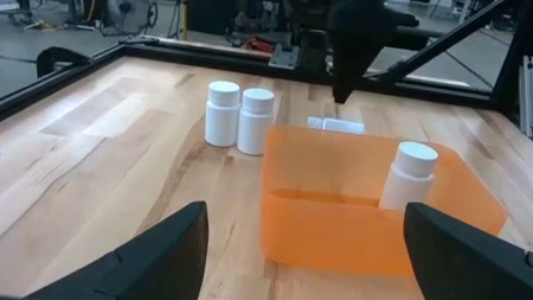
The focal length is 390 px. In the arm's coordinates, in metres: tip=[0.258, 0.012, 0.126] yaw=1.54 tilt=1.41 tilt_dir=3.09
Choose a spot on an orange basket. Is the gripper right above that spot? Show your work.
Orange basket: pixel (329, 231)
Where the gripper would land: below the image
Offset right in the image ≈ 0.046 m
Offset up in the image ≈ 0.131 m
Image right, in the arm's axes = (cos(yaw), sin(yaw)) = (cos(1.54), sin(1.54)) = (0.031, 1.000)
Image up, in the arm's axes = (-sin(yaw), cos(yaw)) = (-1.000, 0.031)
Move = offset right × image right + offset up × image up = 0.046 × (0.031, 1.000) + 0.131 × (-1.000, 0.031) = (-0.130, 0.050) m
Goal = tip + move = (0.258, 0.012) + (-0.130, 0.050) = (0.128, 0.062) m
Distance to move = √((-0.130)² + 0.050²) = 0.139 m
Lined up (within 0.02 m)? 0.139 ≥ 0.02, so no
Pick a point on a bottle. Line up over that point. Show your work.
Bottle: pixel (410, 172)
Where the gripper would land: below the image
Offset right in the image ≈ 0.126 m
Offset up in the image ≈ 0.205 m
Image right, in the arm's axes = (cos(yaw), sin(yaw)) = (cos(1.54), sin(1.54)) = (0.031, 1.000)
Image up, in the arm's axes = (-sin(yaw), cos(yaw)) = (-1.000, 0.031)
Move = offset right × image right + offset up × image up = 0.126 × (0.031, 1.000) + 0.205 × (-1.000, 0.031) = (-0.201, 0.132) m
Goal = tip + move = (0.258, 0.012) + (-0.201, 0.132) = (0.057, 0.144) m
Distance to move = √((-0.201)² + 0.132²) = 0.240 m
Lined up before moving (within 0.02 m)? 0.240 ≥ 0.02, so no
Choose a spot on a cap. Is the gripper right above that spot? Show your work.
Cap: pixel (224, 95)
Where the gripper would land: below the image
Offset right in the image ≈ -0.055 m
Offset up in the image ≈ 0.319 m
Image right, in the arm's axes = (cos(yaw), sin(yaw)) = (cos(1.54), sin(1.54)) = (0.031, 1.000)
Image up, in the arm's axes = (-sin(yaw), cos(yaw)) = (-1.000, 0.031)
Move = offset right × image right + offset up × image up = -0.055 × (0.031, 1.000) + 0.319 × (-1.000, 0.031) = (-0.321, -0.045) m
Goal = tip + move = (0.258, 0.012) + (-0.321, -0.045) = (-0.063, -0.033) m
Distance to move = √((-0.321)² + (-0.045)²) = 0.324 m
Lined up (within 0.02 m)? 0.324 ≥ 0.02, so no
